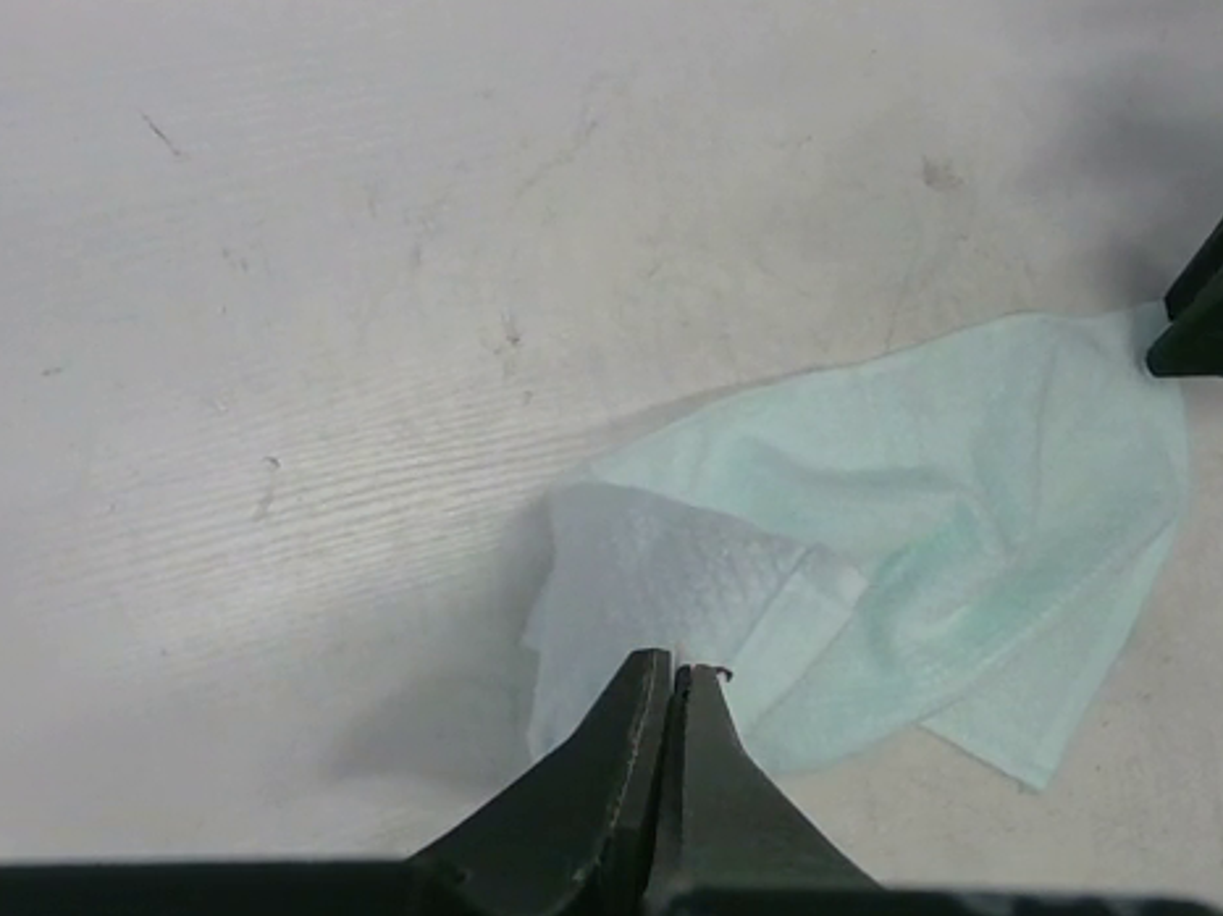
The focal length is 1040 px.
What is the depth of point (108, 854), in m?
0.34
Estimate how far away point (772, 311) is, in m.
0.41
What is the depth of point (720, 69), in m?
0.40
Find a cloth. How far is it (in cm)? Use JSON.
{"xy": [925, 534], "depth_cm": 43.0}
